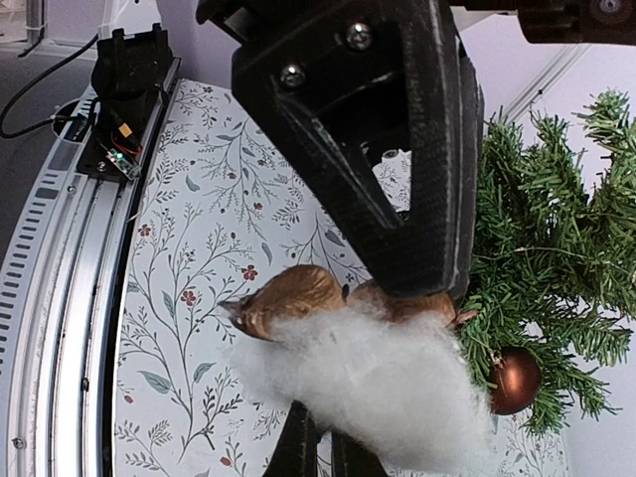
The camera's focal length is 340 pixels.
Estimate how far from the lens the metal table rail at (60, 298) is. Somewhere near 0.258 m.
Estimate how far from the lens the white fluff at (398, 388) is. Somewhere near 0.063 m.
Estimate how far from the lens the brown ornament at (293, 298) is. Somewhere near 0.080 m.
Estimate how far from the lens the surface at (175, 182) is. Somewhere near 0.393 m.
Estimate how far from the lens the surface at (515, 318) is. Somewhere near 0.195 m.
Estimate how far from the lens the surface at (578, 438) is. Somewhere near 0.438 m.
